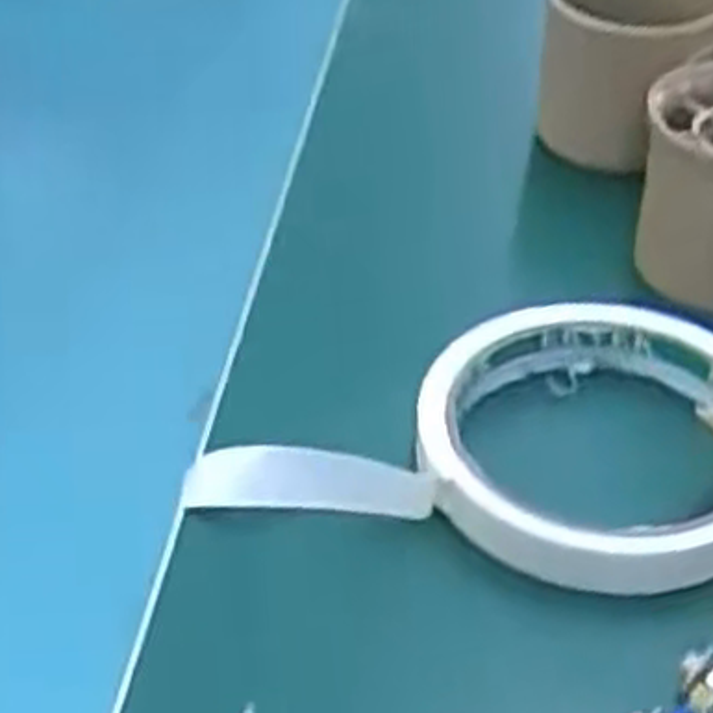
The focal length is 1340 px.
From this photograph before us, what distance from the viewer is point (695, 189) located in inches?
15.18

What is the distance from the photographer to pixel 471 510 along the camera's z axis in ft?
1.057

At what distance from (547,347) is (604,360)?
17 mm

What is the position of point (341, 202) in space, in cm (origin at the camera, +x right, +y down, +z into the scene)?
(-1.9, -19.3, 172.4)

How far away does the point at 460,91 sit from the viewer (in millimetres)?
1573

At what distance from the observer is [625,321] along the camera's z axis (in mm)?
368

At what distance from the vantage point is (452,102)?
1586 millimetres

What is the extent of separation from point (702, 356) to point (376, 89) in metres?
1.234

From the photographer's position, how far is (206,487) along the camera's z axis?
0.330 m

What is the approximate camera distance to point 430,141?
5.371ft

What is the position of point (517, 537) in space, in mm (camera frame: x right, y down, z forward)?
(38, 43, 318)

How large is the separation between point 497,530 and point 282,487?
0.053 metres

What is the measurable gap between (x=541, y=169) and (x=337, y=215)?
129.5cm

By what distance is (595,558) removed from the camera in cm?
31.3

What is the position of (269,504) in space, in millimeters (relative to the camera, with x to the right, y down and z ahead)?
(-21, 37, 328)

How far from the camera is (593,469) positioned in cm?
38.4
